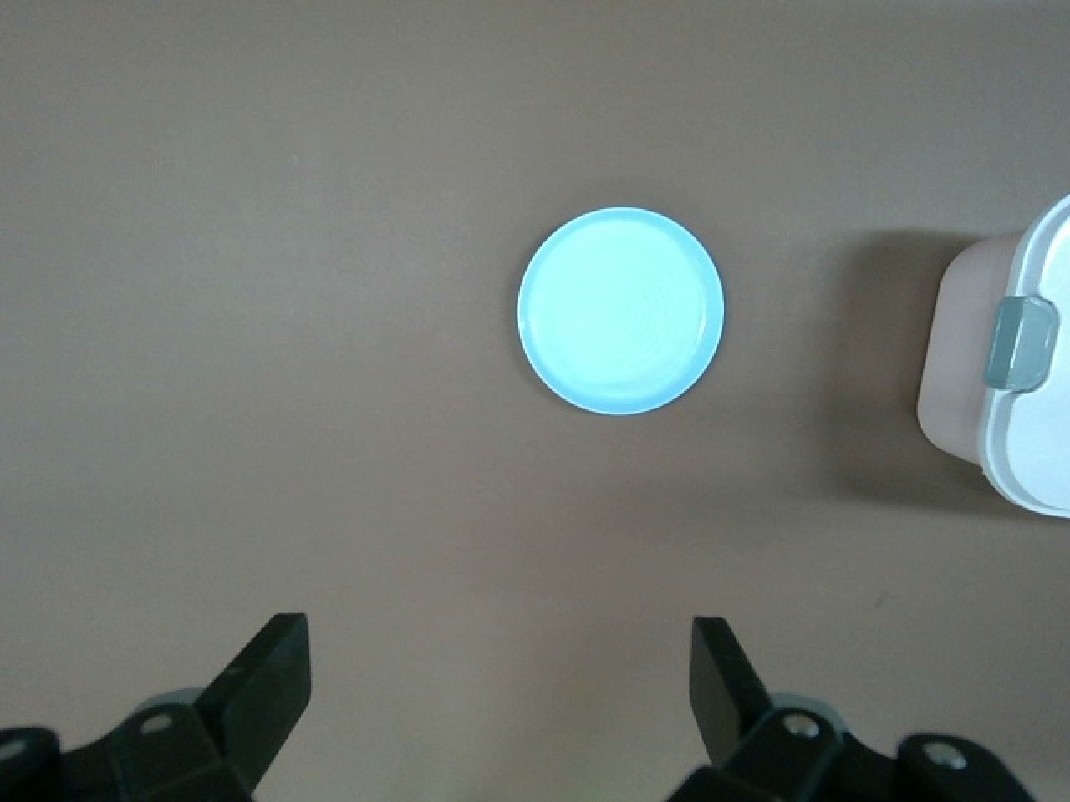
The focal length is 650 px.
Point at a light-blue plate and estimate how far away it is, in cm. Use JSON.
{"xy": [621, 311], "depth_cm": 59.7}
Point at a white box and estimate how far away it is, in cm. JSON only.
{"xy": [1024, 385], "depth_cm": 45.0}
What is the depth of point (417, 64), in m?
0.57
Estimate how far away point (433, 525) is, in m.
0.63
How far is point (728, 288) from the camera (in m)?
0.60
